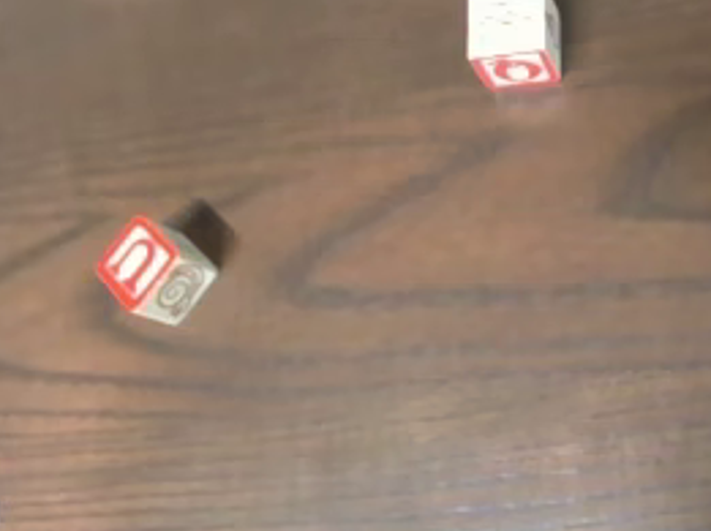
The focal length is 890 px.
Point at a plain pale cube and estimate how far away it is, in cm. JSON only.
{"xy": [513, 14], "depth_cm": 33.0}
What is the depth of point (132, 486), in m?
0.36
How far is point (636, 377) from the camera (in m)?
0.30
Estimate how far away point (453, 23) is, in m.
0.37
